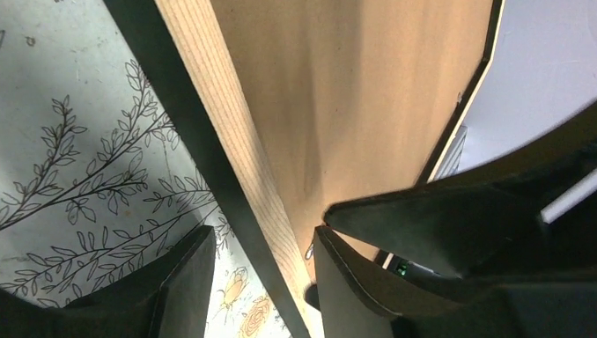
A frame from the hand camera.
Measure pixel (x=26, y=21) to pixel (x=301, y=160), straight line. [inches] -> Around 4.9in
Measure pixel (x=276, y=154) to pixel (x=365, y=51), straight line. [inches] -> Around 3.4in
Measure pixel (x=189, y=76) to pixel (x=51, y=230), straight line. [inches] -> Around 2.2in
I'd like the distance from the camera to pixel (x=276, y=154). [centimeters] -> Around 16.2cm
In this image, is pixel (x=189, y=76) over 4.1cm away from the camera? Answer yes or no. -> Yes
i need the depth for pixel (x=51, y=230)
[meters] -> Around 0.093m
